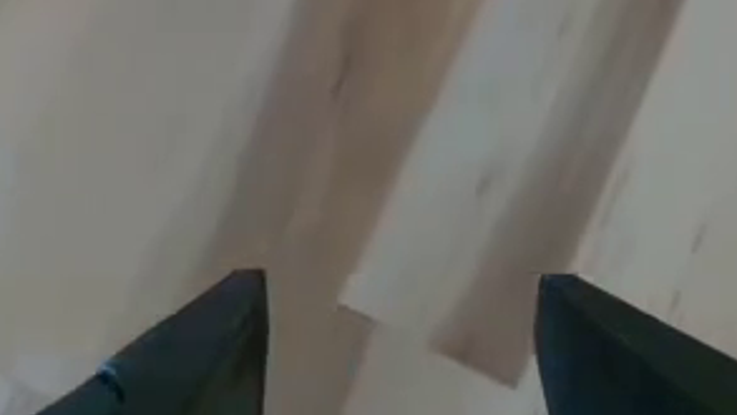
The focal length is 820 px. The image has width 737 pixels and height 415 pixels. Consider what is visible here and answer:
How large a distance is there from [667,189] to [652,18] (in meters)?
0.043

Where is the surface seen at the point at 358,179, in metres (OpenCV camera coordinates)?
(-0.003, -0.007, 0.194)

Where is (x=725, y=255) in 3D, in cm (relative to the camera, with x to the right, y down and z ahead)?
(8.3, 1.1, 19.1)

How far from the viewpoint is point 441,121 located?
0.197 meters

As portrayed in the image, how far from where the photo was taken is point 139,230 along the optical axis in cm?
19.2

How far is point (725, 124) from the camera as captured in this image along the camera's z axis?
0.197 metres

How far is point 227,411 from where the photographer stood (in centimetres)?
8.0

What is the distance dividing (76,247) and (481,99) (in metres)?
0.103

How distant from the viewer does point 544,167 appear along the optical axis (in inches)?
7.67

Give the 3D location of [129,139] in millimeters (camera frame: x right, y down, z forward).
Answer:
(-58, -17, 196)

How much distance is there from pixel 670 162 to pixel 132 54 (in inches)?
5.25

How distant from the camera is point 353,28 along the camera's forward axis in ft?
0.659

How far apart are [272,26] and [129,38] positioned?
3.6 centimetres

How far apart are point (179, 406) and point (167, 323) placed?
0.065 feet

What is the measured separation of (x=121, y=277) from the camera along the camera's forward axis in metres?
0.190

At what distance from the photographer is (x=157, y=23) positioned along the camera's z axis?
0.201 meters

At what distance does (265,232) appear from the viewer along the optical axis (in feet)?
0.630
